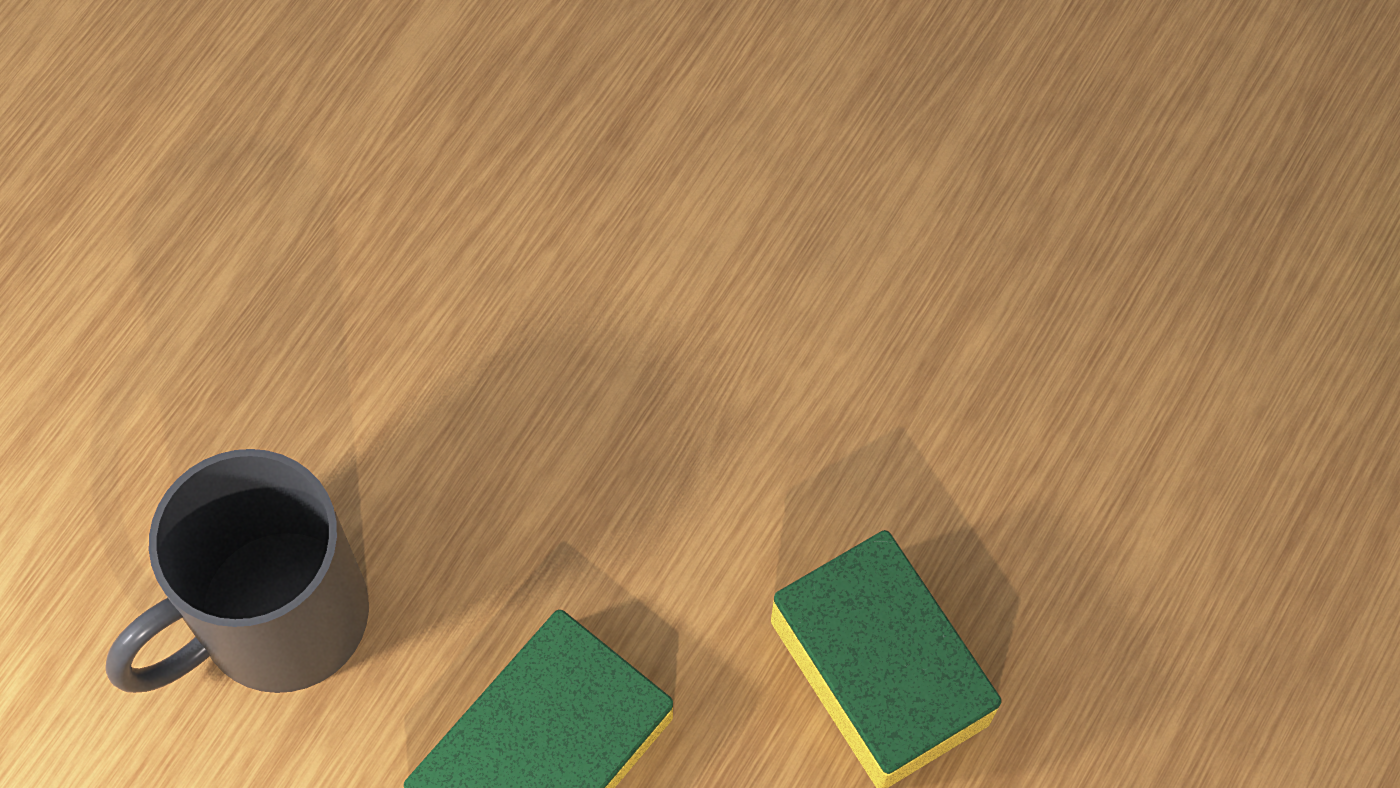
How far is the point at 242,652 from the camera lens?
877 mm

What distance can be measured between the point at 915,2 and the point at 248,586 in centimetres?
41.7

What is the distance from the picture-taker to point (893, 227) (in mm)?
1019

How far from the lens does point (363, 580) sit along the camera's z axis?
0.940 metres

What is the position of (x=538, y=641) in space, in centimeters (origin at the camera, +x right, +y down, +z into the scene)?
(-6.7, 10.2, 91.6)

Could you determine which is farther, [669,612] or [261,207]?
[261,207]

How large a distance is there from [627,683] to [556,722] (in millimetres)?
33

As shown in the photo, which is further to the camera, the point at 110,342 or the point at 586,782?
the point at 110,342

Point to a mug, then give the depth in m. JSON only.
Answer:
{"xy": [245, 567], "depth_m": 0.949}

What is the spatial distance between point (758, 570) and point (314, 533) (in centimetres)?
19.0

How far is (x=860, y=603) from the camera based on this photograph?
0.911 metres

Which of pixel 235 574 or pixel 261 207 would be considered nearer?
pixel 235 574

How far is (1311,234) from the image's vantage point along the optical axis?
1.019 metres

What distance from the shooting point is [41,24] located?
3.463 ft

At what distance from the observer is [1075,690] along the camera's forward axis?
93.6 centimetres

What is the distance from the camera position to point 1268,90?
1.048 metres

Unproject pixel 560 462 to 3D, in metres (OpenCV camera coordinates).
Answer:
(-0.061, 0.030, 0.973)

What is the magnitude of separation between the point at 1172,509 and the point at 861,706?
6.91 inches
